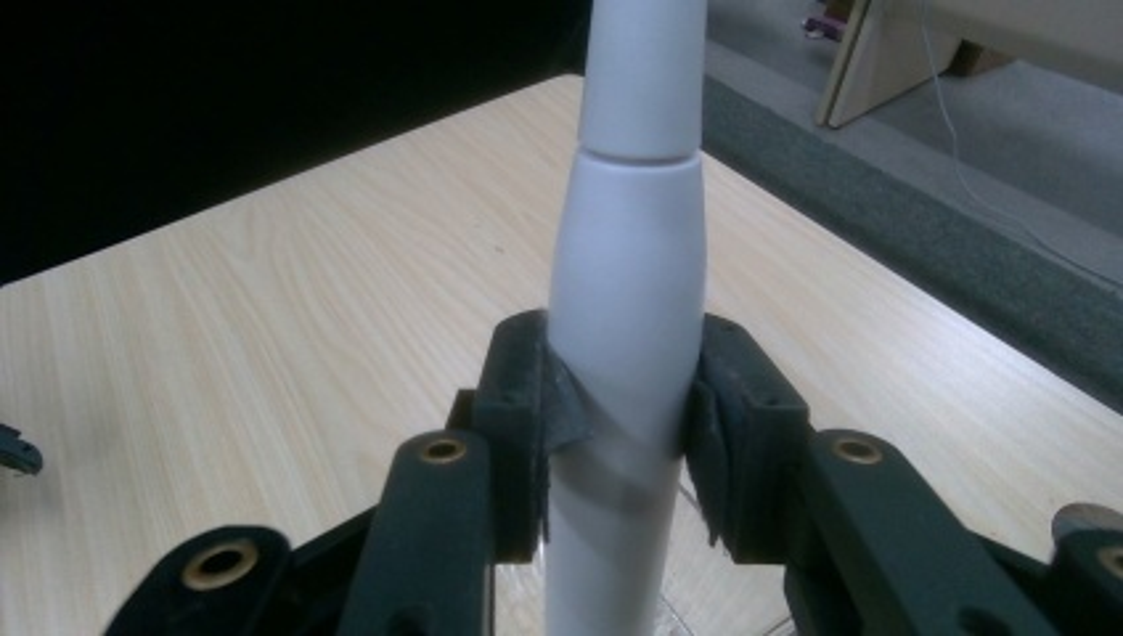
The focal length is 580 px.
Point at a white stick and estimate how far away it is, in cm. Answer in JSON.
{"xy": [629, 258], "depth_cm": 8.0}
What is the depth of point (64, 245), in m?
0.517
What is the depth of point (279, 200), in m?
0.461
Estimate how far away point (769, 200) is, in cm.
43.2
